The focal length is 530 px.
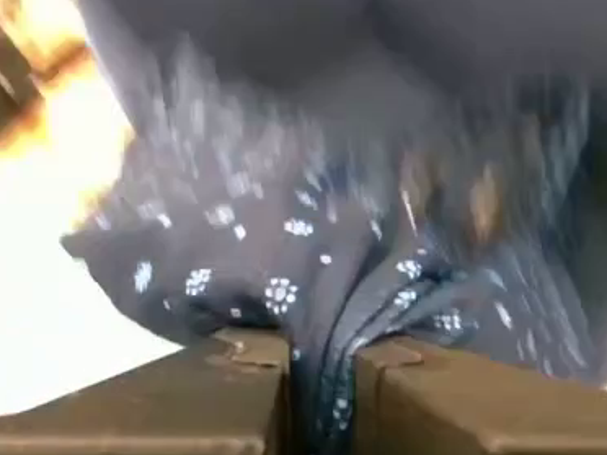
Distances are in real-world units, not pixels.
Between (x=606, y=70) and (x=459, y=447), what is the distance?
0.36 m

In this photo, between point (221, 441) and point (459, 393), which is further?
point (459, 393)

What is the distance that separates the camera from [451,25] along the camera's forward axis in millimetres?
429

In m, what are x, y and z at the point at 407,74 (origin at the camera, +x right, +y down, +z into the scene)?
(0.090, -0.135, 0.482)

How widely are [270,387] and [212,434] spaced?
2.1cm

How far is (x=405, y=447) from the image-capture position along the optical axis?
0.206ft

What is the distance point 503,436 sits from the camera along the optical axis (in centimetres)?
4.6

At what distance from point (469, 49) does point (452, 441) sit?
0.42m

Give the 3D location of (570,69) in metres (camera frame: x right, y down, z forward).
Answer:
(0.172, -0.103, 0.366)

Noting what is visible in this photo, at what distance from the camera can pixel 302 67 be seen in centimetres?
48.7

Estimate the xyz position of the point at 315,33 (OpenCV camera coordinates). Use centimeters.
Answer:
(0.9, -17.3, 47.9)

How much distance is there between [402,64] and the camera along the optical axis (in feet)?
1.59

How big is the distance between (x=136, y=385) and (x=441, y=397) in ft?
0.11

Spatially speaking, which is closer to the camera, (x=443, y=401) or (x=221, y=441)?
(x=221, y=441)

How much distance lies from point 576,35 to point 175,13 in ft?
0.90

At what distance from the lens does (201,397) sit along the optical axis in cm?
5.3

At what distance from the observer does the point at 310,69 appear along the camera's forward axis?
490mm

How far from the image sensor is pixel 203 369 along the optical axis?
6.6 centimetres

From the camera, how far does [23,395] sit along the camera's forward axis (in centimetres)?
48.4
